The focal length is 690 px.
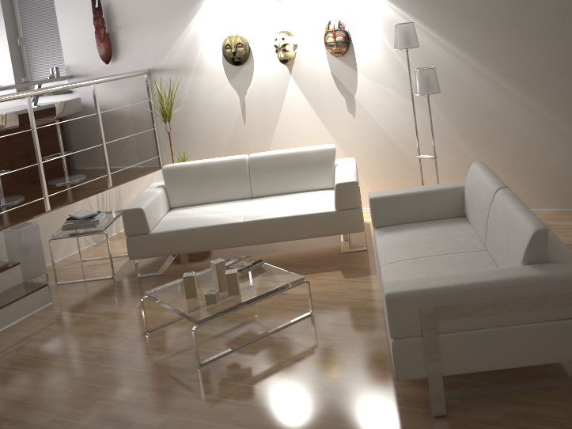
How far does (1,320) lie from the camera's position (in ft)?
16.3

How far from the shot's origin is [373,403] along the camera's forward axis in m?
3.38

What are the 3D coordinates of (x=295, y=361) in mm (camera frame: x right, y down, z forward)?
(56, 766, 3884)

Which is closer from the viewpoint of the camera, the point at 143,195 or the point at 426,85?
the point at 426,85

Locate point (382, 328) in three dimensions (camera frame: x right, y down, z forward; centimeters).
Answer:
(55, 64, 408)

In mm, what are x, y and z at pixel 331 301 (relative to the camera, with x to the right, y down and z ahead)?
(290, 544, 4552)

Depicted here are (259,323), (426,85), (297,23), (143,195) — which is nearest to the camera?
(259,323)

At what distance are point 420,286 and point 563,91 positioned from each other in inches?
117

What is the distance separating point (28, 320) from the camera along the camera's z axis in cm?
506

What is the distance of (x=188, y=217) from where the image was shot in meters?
5.50

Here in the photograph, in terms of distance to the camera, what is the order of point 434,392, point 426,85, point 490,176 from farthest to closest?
point 426,85
point 490,176
point 434,392

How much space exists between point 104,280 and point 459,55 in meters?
3.36

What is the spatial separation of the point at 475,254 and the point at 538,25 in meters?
2.35

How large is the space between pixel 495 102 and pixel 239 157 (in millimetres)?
2171

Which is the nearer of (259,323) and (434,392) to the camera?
(434,392)

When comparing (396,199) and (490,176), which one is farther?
(396,199)

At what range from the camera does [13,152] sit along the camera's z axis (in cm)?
737

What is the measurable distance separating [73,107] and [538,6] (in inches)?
185

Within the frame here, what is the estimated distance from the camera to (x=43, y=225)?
242 inches

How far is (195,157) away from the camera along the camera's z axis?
23.7 feet

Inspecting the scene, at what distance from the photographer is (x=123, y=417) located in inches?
143

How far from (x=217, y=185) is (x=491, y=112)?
234cm

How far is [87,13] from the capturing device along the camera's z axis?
7374 millimetres
